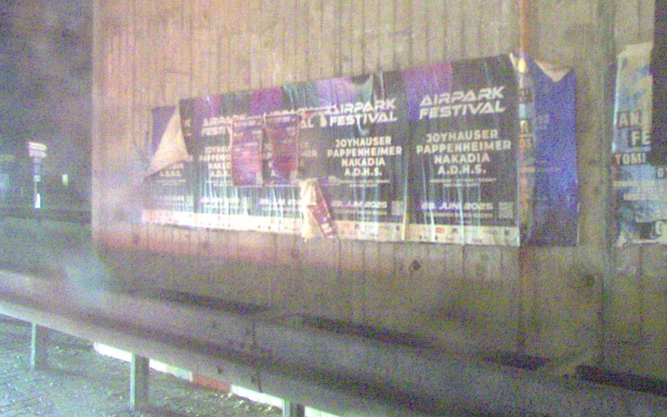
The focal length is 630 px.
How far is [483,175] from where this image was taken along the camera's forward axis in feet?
9.27

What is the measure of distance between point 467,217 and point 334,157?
0.86 m

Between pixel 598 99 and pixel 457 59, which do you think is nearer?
pixel 598 99

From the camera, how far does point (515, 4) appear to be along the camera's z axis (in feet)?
8.94

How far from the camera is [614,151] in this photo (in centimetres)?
249

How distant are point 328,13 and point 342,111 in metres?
0.55

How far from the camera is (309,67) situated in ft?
11.6

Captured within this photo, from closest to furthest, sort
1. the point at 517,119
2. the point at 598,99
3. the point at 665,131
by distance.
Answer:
the point at 665,131 < the point at 598,99 < the point at 517,119

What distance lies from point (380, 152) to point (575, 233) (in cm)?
104

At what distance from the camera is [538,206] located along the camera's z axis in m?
2.71

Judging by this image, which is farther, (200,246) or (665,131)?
(200,246)

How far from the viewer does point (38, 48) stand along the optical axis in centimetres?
1664

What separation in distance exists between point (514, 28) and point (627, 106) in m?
0.59

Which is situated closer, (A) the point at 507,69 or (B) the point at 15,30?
(A) the point at 507,69

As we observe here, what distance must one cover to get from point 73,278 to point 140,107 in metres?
5.42

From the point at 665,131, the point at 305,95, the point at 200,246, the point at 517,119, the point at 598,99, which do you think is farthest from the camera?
the point at 200,246

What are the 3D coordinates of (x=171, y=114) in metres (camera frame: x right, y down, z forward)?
(-1.11, -0.63, 4.35)

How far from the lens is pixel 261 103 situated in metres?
3.80

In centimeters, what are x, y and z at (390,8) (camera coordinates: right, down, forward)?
(29, -99, 316)

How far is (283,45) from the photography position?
12.0 ft

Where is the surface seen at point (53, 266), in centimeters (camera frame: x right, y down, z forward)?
(-469, 92, 1080)

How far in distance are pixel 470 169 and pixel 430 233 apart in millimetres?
372

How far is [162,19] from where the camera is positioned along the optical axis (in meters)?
4.46
